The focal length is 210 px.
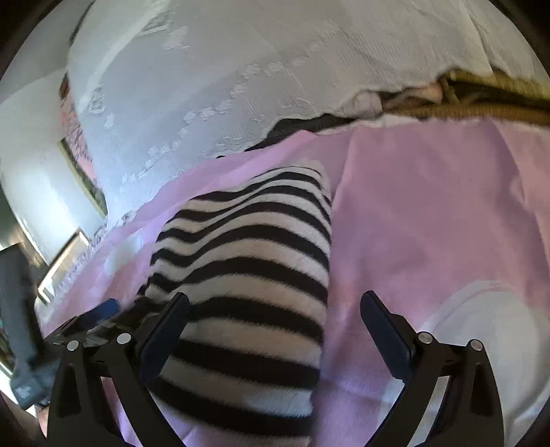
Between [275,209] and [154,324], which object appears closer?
[154,324]

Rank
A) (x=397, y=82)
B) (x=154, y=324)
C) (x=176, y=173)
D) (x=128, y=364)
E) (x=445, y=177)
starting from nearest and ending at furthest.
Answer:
(x=128, y=364)
(x=154, y=324)
(x=445, y=177)
(x=397, y=82)
(x=176, y=173)

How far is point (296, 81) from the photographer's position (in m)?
0.403

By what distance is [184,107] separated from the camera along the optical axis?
514mm

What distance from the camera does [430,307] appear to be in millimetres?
107

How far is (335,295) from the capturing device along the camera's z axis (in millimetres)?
151

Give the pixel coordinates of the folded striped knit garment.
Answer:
(254, 261)

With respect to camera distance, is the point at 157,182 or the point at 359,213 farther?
the point at 157,182

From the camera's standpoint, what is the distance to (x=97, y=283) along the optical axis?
367 mm

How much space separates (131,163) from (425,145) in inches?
36.49

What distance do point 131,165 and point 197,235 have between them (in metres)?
0.766

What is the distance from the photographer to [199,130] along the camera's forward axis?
56.1 cm

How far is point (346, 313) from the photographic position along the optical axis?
0.443 feet

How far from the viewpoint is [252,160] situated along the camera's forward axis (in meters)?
0.376

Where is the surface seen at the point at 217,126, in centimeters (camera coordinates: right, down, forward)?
(-17.2, -30.8, 54.2)

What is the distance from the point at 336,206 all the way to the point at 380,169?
77 mm

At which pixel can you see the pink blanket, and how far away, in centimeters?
(430, 213), 15.8 centimeters

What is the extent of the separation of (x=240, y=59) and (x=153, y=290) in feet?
1.760

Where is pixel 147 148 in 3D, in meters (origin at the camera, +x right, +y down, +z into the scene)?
(-0.473, -0.313, 0.630)
